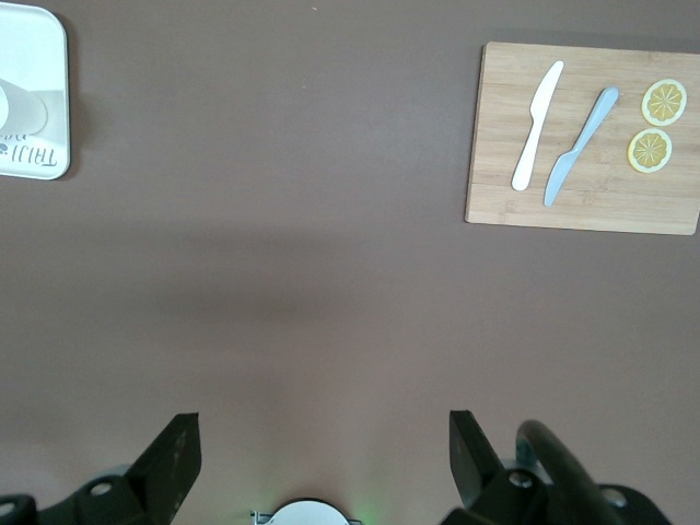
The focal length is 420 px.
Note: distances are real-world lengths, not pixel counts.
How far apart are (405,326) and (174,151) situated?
1.366 ft

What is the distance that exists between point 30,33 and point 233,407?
1.942 feet

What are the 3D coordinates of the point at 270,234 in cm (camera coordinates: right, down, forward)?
(-11.8, -4.3, 61.2)

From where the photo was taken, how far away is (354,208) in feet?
1.983

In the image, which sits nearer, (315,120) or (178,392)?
(315,120)

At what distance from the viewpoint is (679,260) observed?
618mm

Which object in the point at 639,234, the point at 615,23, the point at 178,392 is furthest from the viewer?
the point at 178,392

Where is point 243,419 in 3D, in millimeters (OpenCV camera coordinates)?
(-173, 246, 668)

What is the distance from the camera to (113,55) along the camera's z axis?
1.853 ft

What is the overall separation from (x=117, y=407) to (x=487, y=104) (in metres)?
0.716

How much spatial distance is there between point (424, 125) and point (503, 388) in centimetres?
41.6

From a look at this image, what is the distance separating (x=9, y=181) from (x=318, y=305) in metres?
0.476

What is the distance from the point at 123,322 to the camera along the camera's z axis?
63.8 cm

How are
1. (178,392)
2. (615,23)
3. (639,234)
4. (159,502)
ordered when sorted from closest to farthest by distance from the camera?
(159,502) < (615,23) < (639,234) < (178,392)

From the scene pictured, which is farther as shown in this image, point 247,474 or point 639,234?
point 247,474

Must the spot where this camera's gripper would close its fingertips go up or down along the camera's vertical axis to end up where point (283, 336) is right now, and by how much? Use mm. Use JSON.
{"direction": "down", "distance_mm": 49}

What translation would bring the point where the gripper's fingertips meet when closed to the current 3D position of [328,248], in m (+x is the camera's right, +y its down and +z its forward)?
(-0.024, -0.082, 0.452)

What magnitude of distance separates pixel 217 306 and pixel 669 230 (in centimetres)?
66.9

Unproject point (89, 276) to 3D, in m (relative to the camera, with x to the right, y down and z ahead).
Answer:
(-0.392, 0.018, 0.624)

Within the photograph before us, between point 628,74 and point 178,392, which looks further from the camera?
point 178,392

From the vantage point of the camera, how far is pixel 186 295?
0.630 metres

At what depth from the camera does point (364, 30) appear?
22.00 inches

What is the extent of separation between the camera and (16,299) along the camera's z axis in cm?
63.1

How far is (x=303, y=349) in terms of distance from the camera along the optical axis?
646mm

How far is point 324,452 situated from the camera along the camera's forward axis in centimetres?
67.9

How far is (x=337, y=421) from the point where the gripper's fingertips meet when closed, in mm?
540

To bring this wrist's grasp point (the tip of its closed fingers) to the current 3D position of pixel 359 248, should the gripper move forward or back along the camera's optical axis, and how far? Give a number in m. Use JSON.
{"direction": "forward", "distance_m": 0.452}
